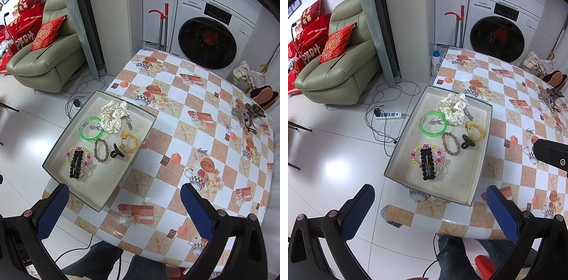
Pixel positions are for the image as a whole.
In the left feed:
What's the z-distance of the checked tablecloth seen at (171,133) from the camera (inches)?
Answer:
15.1in.
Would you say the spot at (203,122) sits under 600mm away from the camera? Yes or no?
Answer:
Yes.
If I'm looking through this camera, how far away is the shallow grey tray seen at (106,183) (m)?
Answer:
0.324m.
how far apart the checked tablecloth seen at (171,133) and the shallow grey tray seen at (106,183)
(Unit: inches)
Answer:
9.0in.
